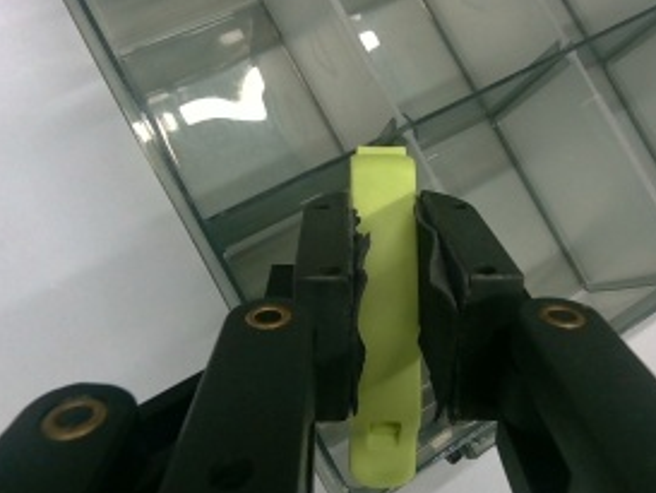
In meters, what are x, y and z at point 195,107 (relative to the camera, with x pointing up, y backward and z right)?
(0.039, -0.146, -0.036)

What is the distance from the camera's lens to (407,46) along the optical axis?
0.528 ft

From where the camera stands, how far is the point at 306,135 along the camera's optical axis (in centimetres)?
15.1

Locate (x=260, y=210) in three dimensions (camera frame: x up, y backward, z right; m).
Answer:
(0.008, -0.112, -0.014)

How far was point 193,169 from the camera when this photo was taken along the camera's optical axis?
5.65 inches

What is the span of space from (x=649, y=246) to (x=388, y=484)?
9.0cm

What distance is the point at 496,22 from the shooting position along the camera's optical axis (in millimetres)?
140

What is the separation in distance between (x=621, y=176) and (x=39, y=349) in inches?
5.90

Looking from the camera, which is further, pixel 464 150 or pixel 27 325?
pixel 464 150

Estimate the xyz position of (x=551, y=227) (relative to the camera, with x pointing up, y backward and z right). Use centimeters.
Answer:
(0.6, -15.8, 6.9)

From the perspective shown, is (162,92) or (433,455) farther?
(162,92)

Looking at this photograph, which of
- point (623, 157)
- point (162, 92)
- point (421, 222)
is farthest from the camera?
point (162, 92)

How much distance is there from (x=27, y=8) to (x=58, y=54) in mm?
15

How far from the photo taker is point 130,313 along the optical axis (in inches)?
5.32

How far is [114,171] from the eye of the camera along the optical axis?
141 millimetres

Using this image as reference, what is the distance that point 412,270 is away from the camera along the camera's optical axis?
8.9 cm

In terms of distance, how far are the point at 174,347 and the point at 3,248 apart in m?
0.05

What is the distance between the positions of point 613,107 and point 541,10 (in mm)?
64

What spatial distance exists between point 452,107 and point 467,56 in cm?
5.1

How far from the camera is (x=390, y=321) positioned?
87mm

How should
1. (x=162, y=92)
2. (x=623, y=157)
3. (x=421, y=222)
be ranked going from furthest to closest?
(x=162, y=92)
(x=623, y=157)
(x=421, y=222)

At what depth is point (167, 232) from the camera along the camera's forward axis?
14.0cm

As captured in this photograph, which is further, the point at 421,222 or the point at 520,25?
the point at 520,25
